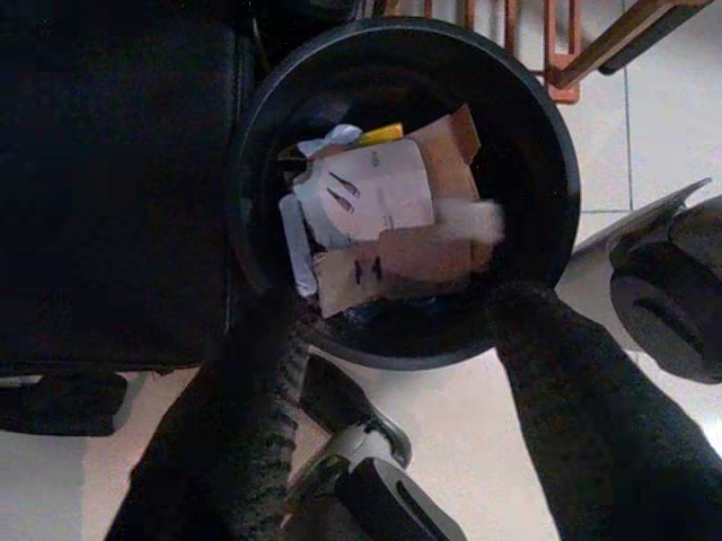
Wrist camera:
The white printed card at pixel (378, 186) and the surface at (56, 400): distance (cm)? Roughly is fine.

44

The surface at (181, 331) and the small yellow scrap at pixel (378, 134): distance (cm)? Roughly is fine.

26

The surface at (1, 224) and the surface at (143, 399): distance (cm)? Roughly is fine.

29

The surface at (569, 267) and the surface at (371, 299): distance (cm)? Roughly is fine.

17

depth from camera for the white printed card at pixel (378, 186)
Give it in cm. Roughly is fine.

41

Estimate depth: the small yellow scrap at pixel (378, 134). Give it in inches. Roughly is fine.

18

